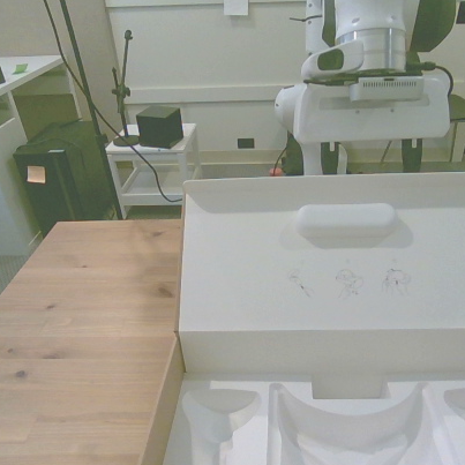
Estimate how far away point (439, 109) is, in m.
0.574
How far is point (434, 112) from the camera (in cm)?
57.5
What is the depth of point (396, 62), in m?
0.541
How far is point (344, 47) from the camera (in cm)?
54.1
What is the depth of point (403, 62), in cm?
54.9
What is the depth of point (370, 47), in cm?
53.4
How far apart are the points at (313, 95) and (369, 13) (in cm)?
11.0
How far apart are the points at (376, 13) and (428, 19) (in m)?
0.117
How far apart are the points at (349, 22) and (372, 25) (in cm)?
3.1
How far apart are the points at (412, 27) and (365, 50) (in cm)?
12.7
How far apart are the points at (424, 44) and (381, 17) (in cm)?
13.3
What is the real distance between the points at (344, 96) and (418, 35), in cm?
15.6
